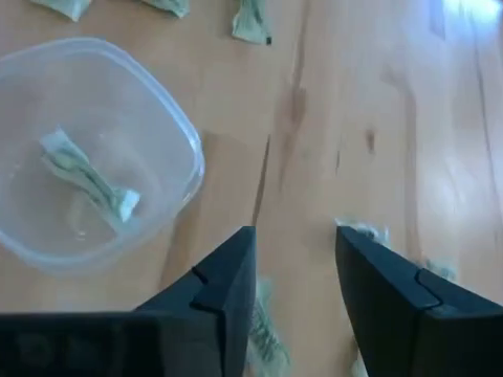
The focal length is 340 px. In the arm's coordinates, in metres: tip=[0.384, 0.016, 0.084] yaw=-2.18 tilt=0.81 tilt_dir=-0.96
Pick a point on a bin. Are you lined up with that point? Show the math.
Bin: pixel (17, 115)
Where the gripper would land if lowered straight down: (231, 281)
Gap right in the picture ≈ -0.117 m
Gap up in the picture ≈ 0.072 m
Picture right, in the arm's axes = (cos(yaw), sin(yaw)) = (cos(-2.18), sin(-2.18)) = (-0.572, -0.820)
Picture up, in the arm's axes = (-sin(yaw), cos(yaw)) = (0.820, -0.572)
Move = gap right * picture right + gap up * picture up = -0.117 * (-0.572, -0.820) + 0.072 * (0.820, -0.572) = (0.126, 0.055) m
Target = tip + move = (0.384, 0.016) + (0.126, 0.055) = (0.510, 0.071) m
Distance to move = sqrt(0.126^2 + 0.055^2) = 0.137 m
Lined up (within 0.02 m)? 0.137 >= 0.02, so no
